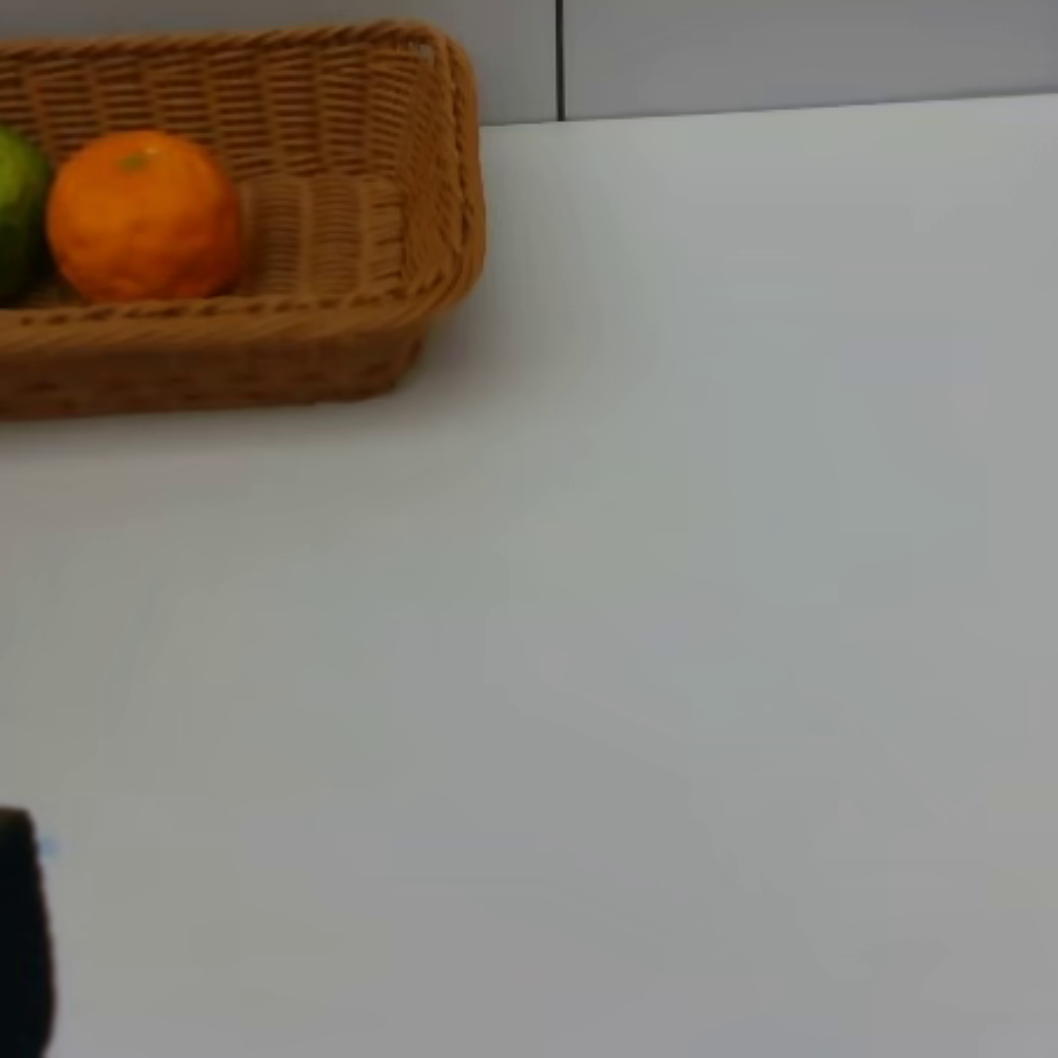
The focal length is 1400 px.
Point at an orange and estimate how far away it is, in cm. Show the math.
Position in the image: (143, 211)
Endpoints: (47, 216), (239, 216)
Size in pixels = 239 - 47 = 192 px
Real size: about 7.0 cm
Depth = focal length * real size / size in pixels = 1400 * 7.0 / 192 = 51.0 cm
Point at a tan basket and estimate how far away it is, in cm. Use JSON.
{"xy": [344, 124], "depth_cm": 61.7}
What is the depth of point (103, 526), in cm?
50.6
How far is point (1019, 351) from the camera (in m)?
0.553
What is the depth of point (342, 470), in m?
0.521
